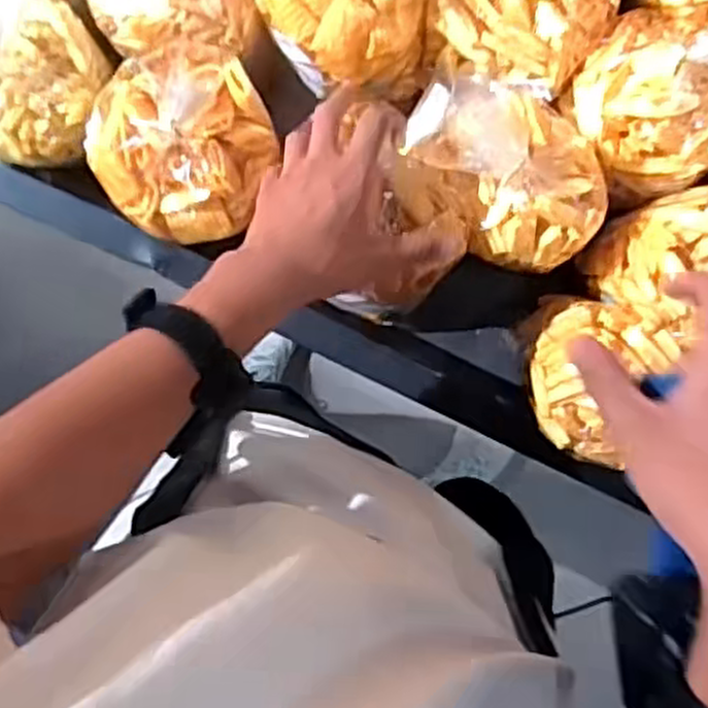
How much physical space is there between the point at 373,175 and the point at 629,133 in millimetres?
211

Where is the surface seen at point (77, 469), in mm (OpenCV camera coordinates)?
(-128, 54, 382)

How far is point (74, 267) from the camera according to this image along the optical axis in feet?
5.03

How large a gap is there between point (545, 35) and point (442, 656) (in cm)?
43.4

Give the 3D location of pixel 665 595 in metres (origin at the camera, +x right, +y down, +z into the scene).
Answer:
(0.143, 0.111, 0.370)

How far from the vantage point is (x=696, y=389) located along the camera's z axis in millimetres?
337

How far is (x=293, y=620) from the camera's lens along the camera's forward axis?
30.4cm

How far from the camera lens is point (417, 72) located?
2.152 feet

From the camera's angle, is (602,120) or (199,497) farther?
(602,120)

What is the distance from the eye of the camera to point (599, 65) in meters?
0.60

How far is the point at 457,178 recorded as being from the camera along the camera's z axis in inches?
23.76

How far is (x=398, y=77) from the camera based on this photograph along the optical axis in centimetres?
65.2

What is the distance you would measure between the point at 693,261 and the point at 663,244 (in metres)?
0.03

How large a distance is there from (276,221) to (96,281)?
1.12 metres

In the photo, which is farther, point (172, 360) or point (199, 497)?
point (199, 497)

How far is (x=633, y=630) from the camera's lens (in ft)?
1.25

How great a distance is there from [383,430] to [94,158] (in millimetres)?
919

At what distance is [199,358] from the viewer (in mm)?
442

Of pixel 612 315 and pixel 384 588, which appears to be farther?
pixel 612 315

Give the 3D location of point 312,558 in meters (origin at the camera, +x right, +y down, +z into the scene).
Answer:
(-0.018, 0.091, 0.363)

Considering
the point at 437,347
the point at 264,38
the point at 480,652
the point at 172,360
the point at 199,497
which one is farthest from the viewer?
the point at 437,347

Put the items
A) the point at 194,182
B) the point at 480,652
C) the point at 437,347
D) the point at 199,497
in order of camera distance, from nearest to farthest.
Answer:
1. the point at 480,652
2. the point at 199,497
3. the point at 194,182
4. the point at 437,347

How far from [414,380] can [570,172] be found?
207 mm
